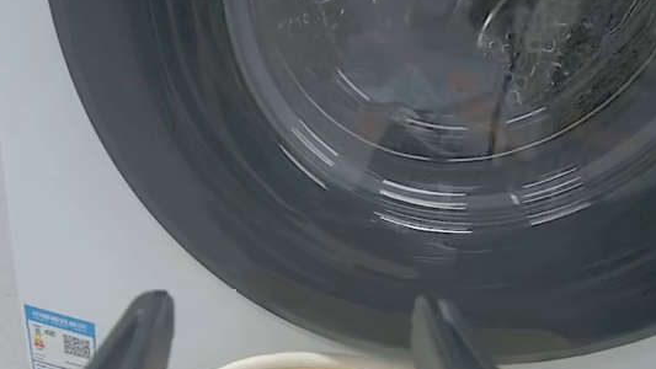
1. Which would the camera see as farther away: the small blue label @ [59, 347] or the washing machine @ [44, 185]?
That would be the small blue label.
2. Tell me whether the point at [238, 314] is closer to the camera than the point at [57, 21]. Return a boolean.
False
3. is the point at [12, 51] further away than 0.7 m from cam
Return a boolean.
False
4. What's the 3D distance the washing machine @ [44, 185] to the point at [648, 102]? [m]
It's about 0.429 m.
